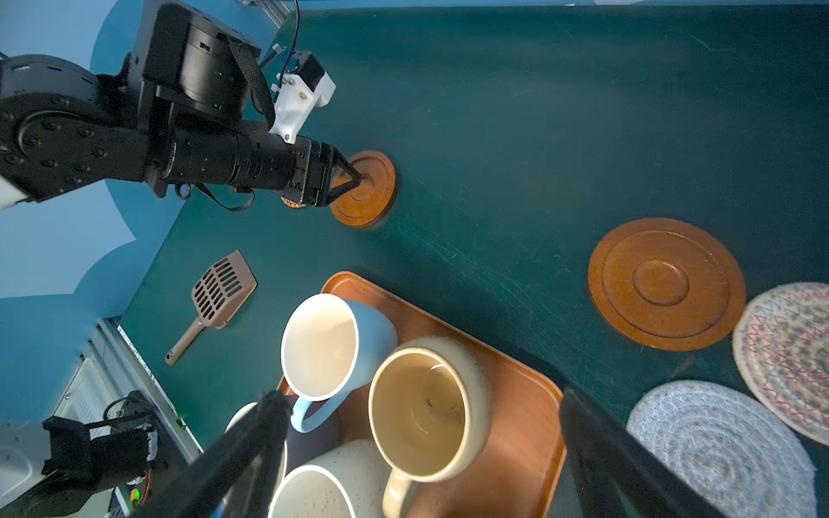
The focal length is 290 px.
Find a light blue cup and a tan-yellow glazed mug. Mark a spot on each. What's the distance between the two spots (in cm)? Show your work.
Light blue cup: pixel (341, 337), depth: about 30.5 cm
Tan-yellow glazed mug: pixel (430, 394), depth: about 30.3 cm
Difference in the image plane: about 10.8 cm
Depth difference = 30.5 - 30.3 = 0.2 cm
Straight-line distance = sqrt(difference in the image plane^2 + depth difference^2) = sqrt(10.8^2 + 0.2^2) = 10.8 cm
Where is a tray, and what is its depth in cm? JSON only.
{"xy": [507, 482], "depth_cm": 26.1}
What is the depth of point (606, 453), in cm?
7.2
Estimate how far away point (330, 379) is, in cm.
27.1
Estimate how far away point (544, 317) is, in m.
0.289
